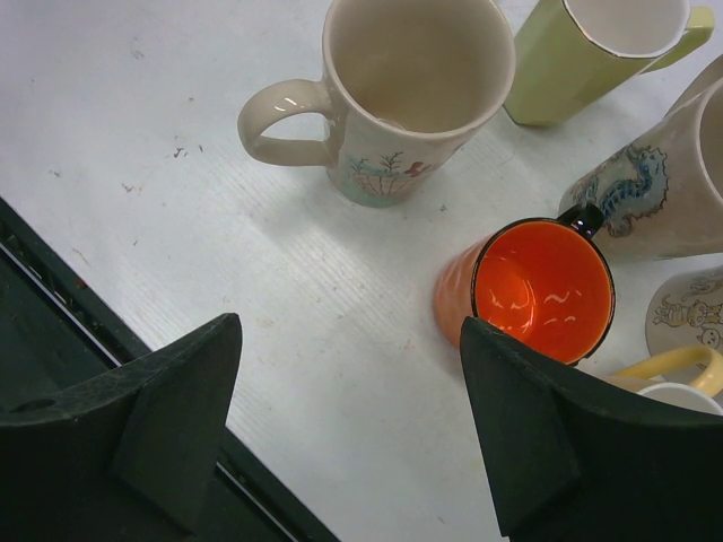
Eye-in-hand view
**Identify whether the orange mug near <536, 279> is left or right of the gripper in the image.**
right

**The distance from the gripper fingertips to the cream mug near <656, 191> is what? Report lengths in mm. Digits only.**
203

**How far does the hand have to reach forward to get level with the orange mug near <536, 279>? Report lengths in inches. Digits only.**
4.7

